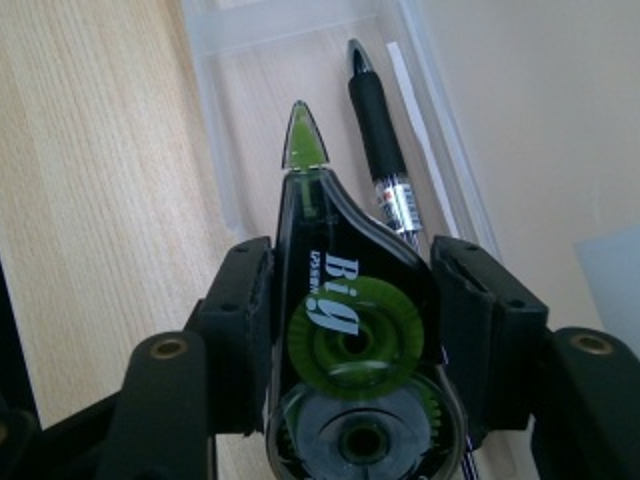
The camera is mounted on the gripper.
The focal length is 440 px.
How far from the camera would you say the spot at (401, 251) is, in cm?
9.1

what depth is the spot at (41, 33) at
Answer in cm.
16.8

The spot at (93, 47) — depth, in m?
0.166

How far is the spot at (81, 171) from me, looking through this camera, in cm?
15.6

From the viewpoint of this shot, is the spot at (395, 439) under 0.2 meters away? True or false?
true

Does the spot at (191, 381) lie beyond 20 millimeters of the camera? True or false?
true

